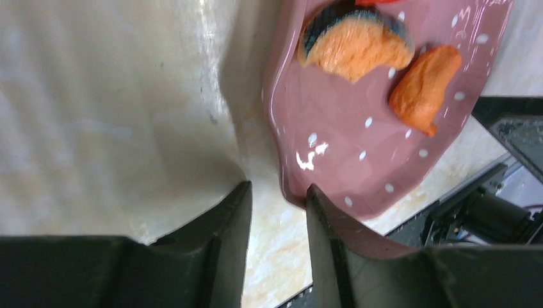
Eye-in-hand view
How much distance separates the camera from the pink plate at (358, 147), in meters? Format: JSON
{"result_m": 0.181}
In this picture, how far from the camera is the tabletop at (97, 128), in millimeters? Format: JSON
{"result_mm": 100}
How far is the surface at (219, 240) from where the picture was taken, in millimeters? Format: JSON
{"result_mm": 74}
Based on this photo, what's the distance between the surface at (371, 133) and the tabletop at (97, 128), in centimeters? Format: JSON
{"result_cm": 15.2}
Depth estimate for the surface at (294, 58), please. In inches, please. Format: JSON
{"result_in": 4.8}
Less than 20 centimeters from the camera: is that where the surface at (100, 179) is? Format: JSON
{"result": true}
